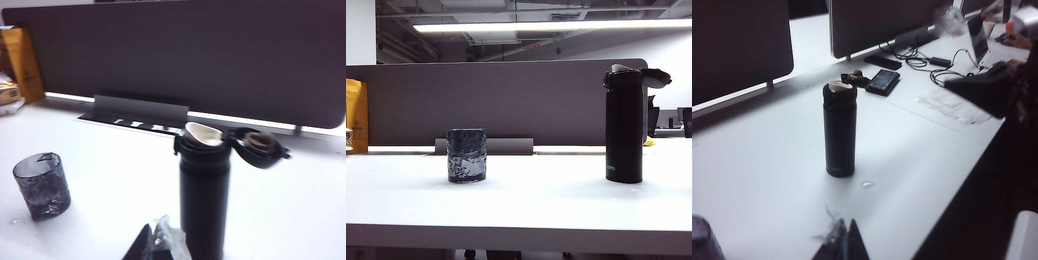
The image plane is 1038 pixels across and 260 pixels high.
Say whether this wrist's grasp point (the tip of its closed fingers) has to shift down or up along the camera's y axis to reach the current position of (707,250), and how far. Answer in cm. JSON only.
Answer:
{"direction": "down", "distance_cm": 11.1}

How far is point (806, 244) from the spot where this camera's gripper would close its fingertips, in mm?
360

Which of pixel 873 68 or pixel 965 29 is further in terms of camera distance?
pixel 965 29

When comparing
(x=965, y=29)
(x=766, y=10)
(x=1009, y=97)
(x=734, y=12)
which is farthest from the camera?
(x=965, y=29)

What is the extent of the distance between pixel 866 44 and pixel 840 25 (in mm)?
187

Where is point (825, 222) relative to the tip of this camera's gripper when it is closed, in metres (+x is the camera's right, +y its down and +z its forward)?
(-0.069, 0.127, 0.347)

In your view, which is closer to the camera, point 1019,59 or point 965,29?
point 1019,59

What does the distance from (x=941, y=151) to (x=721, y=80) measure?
2.095 feet

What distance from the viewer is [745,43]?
705 millimetres

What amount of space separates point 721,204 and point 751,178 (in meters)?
0.073

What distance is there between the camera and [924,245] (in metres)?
0.421

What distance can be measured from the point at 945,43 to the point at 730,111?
3.800 ft

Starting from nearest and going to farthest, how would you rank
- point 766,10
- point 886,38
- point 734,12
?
point 734,12
point 766,10
point 886,38

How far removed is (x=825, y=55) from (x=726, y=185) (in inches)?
30.48

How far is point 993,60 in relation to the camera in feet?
3.907

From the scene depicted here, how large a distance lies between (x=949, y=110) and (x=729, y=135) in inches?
25.11

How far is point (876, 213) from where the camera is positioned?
46.4 cm

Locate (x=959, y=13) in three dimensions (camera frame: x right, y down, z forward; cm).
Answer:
(54.3, -70.2, 148.4)

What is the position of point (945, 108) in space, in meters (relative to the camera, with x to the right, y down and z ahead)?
(0.246, -0.069, 0.795)

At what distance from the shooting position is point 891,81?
883mm

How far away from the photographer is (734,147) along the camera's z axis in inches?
23.20

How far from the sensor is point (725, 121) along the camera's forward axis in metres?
0.671

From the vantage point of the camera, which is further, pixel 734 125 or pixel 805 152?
pixel 734 125

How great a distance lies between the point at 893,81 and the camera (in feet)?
2.930

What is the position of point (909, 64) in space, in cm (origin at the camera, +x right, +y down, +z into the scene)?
(17.8, -29.6, 109.6)

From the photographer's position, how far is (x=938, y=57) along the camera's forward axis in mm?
1194

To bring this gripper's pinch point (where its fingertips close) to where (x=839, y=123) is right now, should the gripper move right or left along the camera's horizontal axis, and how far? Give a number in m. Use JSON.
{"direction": "left", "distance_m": 0.044}
